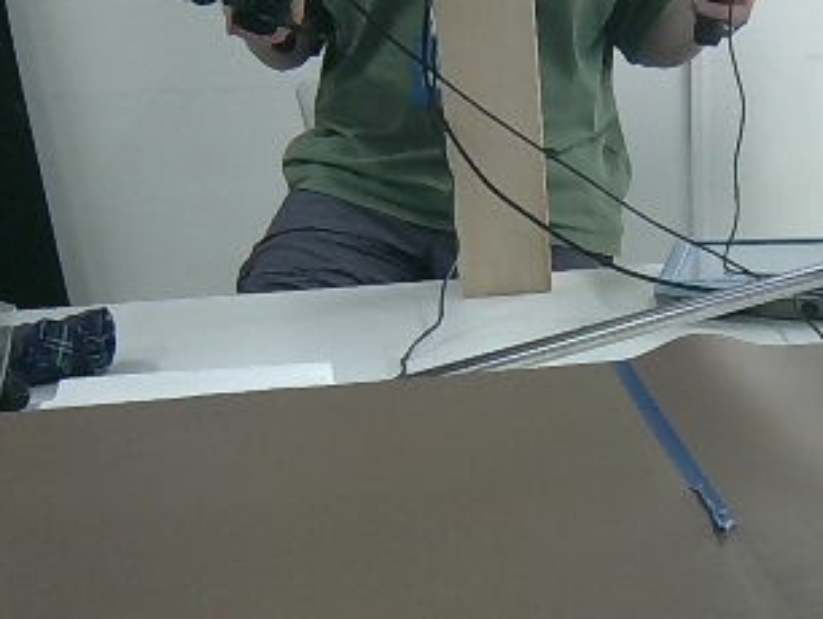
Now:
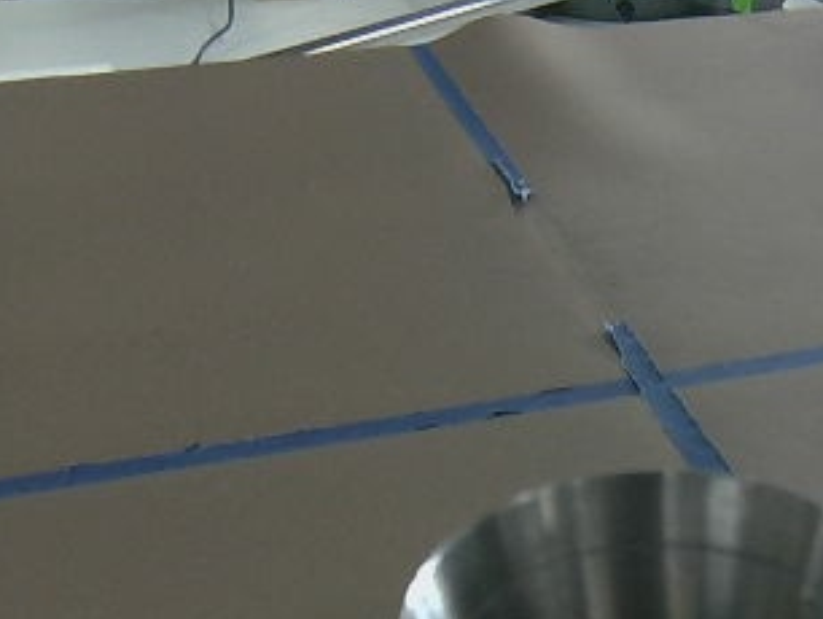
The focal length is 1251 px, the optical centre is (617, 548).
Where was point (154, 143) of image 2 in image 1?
[372, 460]
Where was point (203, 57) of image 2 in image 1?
[413, 355]
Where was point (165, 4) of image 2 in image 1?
[381, 300]
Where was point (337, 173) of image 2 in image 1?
[543, 496]
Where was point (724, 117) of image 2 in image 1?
out of view
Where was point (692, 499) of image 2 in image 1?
moved
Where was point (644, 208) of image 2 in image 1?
out of view
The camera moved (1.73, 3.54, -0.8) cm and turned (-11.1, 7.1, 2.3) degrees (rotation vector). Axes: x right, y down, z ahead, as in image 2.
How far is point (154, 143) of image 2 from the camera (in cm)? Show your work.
Match in image 1: (372, 460)
Lens distortion: small
Without the rotation = (372, 460) rotated by (11.1, -7.1, -2.3) degrees = (186, 216)
Shift in y = 216 − 143 = 73 px
Pixels from centre = 216 − 548 = -332 px
Depth = (focal length × move down − pixels from centre × move ahead) / shift = (1251 × 3.54 − (-332) × (-0.8)) / 73 = (4428.54 − 265.6) / 73 = 4162.94 / 73 = 57.0 cm
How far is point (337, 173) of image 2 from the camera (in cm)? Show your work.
Match in image 1: (543, 496)
Lens distortion: small
Without the rotation = (543, 496) rotated by (11.1, -7.1, -2.3) degrees = (374, 251)
Shift in y = 251 − 173 = 78 px
Pixels from centre = 251 − 548 = -297 px
Depth = (focal length × move down − pixels from centre × move ahead) / shift = (1251 × 3.54 − (-297) × (-0.8)) / 78 = (4428.54 − 237.6) / 78 = 4190.94 / 78 = 53.7 cm
